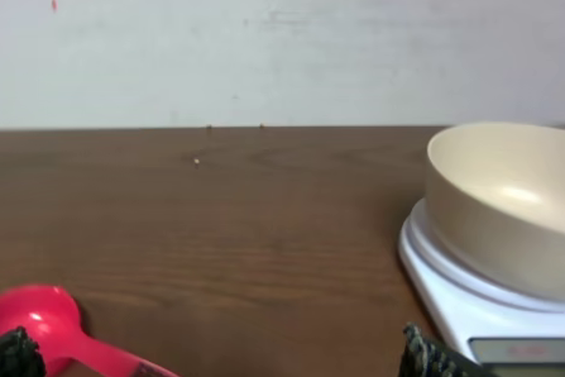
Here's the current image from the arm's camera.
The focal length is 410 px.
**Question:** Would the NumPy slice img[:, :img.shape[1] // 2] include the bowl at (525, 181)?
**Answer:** no

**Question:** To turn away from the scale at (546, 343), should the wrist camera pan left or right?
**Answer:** left

